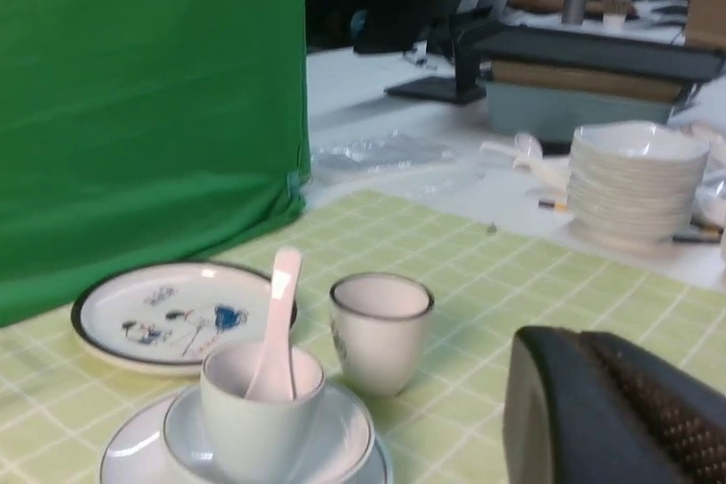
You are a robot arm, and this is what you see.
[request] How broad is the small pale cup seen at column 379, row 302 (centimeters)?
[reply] 6.8 cm
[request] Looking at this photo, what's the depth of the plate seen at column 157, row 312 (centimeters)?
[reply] 70.5 cm
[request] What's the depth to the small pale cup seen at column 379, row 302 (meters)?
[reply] 0.622 m
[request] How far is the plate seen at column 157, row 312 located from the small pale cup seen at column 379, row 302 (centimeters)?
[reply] 20.3 cm
